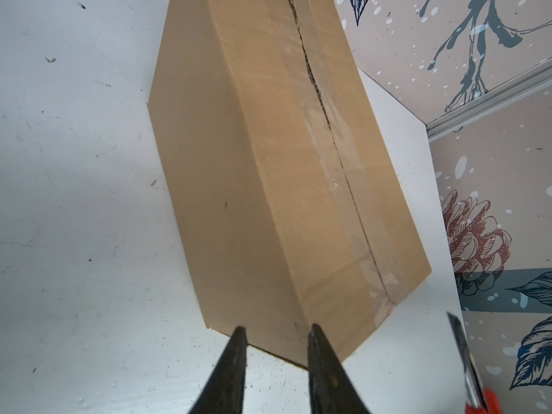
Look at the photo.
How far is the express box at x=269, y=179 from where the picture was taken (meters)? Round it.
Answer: 0.12 m
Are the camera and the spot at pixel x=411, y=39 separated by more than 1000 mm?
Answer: No
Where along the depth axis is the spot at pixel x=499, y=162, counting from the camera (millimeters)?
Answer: 599 mm
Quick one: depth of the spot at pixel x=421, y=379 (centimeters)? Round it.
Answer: 40 cm
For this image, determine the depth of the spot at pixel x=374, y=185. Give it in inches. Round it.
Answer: 6 in
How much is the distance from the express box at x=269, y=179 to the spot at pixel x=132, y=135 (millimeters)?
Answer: 198 mm
